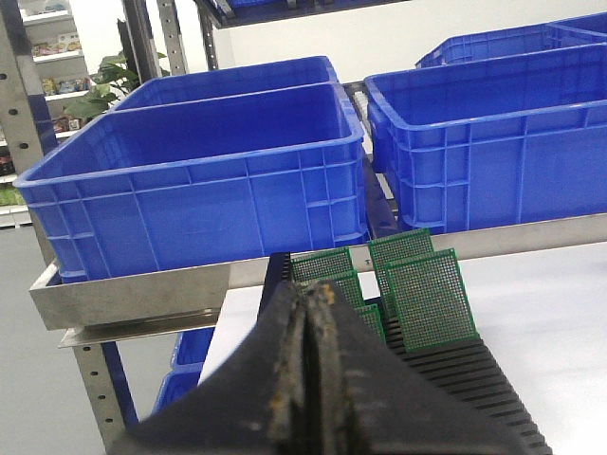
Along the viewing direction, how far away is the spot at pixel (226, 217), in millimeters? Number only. 575
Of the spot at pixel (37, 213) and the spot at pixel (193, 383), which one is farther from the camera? spot at pixel (193, 383)
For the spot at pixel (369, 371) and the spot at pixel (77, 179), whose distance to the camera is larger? spot at pixel (77, 179)
